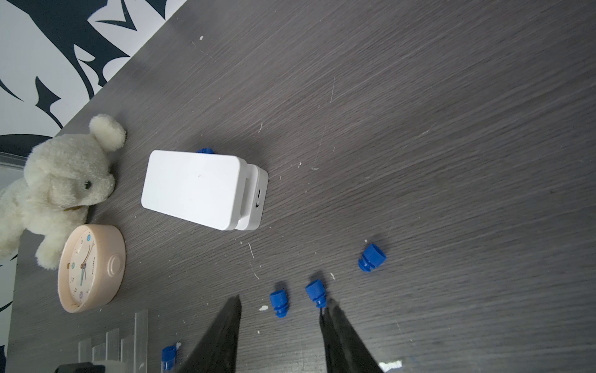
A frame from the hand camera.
Approach-axis distance from fingertips to the cream plush dog at (67,181), please.
21.7 centimeters

The beige clock at (94,254): left or right of the hand?
Left

How far apart are the jaw tips and the blue stopper at (373,257)?
10.5 centimeters

From the wrist camera, does the cream plush dog at (67,181) show up left or right of the gripper?
Left

